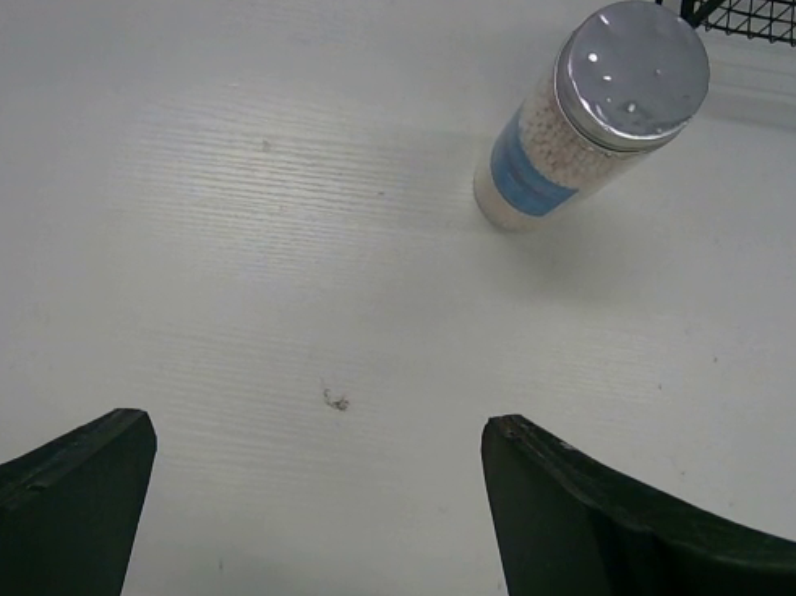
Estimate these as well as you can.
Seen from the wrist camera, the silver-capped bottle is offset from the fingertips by 114 millimetres right.
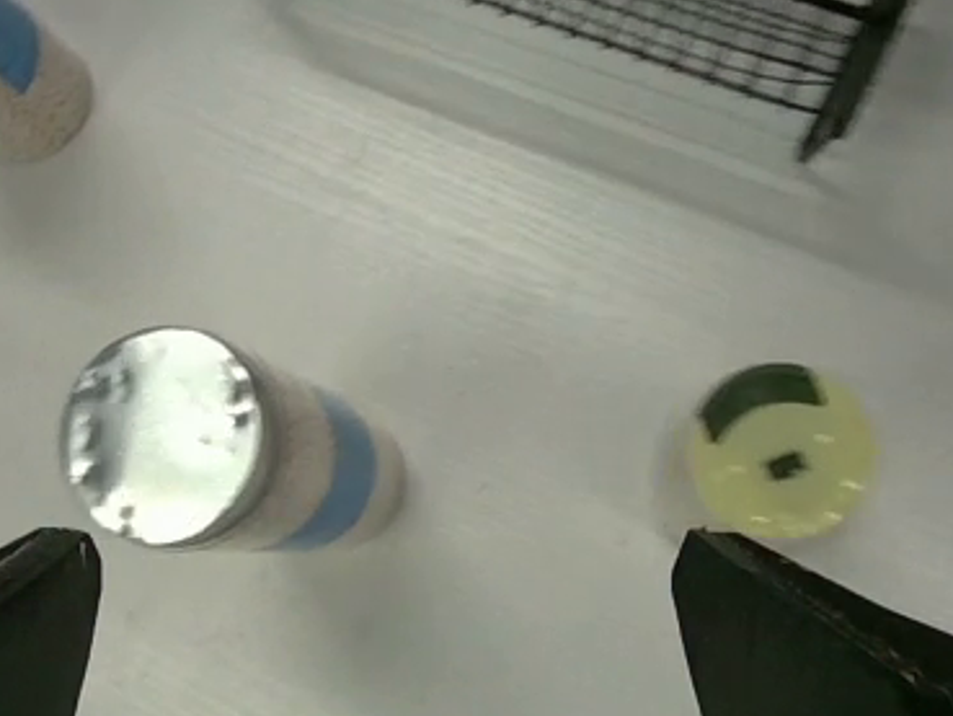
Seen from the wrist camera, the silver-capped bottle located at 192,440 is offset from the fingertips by 48 millimetres left.
